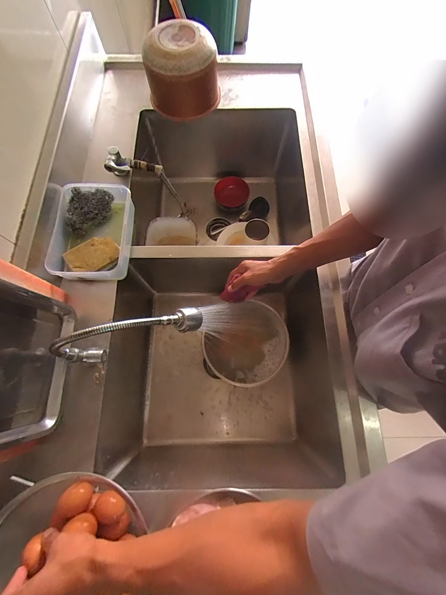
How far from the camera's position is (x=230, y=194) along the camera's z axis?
38.26 inches

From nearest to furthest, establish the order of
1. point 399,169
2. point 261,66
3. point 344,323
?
1. point 399,169
2. point 344,323
3. point 261,66

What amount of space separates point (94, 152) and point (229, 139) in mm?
482

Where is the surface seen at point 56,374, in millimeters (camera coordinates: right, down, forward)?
(-338, 157, 478)

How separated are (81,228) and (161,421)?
1.954ft

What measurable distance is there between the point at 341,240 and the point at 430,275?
256 mm

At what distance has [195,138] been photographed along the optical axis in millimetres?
1017

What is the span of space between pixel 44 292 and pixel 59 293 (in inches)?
1.87

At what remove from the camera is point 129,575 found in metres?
0.275

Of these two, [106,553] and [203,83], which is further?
[203,83]

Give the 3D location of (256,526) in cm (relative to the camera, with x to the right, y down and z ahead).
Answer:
(3.6, 24.8, 25.5)

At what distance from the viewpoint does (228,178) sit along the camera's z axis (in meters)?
0.959

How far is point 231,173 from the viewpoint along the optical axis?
1012mm

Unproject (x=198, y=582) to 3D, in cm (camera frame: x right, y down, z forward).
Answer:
(-2.5, 29.9, 24.6)

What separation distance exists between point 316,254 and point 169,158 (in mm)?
863

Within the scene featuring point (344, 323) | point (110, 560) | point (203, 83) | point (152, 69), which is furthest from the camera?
point (203, 83)

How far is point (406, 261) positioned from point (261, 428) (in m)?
0.655

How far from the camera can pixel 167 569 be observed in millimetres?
265

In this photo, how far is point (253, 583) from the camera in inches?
8.85

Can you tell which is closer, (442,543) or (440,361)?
(442,543)

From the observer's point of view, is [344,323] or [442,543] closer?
[442,543]

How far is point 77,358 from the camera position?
0.460 meters

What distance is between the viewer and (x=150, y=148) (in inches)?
36.60
